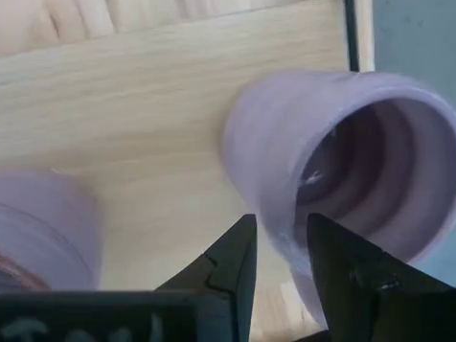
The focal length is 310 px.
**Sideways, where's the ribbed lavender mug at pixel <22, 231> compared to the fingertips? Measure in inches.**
left by 3.4

